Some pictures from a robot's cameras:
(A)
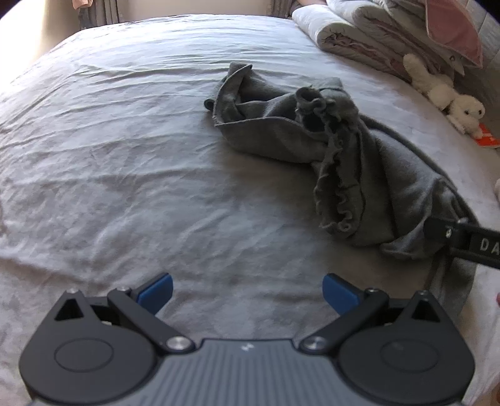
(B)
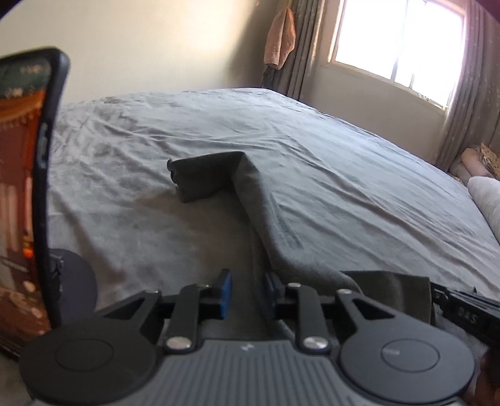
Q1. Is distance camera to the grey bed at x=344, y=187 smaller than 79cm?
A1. Yes

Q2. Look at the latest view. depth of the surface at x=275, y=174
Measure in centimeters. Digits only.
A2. 33.4

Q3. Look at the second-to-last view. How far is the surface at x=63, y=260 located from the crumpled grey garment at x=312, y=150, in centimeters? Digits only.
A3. 24.9

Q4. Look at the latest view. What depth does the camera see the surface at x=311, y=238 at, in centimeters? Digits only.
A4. 22.8

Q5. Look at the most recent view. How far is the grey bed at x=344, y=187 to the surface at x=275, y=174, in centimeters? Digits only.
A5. 11.4

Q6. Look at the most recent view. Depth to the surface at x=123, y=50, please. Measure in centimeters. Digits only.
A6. 98.7

